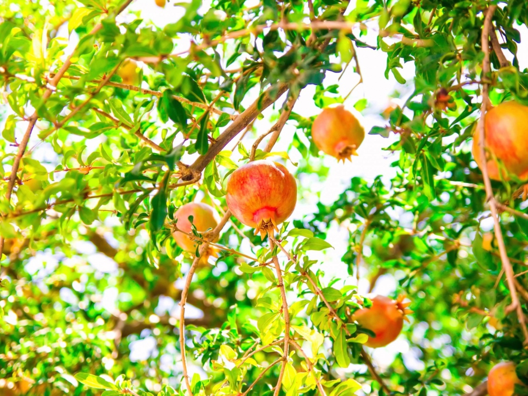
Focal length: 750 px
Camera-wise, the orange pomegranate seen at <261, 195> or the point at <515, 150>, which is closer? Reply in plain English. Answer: The point at <515, 150>, by the look of it.
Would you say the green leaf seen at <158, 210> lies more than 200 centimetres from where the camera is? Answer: No.
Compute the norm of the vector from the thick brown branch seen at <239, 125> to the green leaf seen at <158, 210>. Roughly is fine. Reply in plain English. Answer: Roughly 17 centimetres in a straight line.
